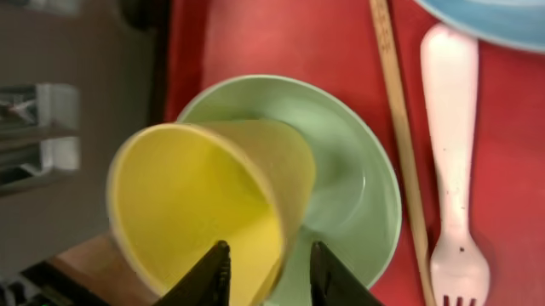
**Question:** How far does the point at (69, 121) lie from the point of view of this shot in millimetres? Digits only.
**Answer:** 159

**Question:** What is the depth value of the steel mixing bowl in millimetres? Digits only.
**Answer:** Not found

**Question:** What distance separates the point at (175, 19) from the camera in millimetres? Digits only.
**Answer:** 168

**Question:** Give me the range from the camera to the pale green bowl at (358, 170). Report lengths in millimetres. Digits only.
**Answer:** 146

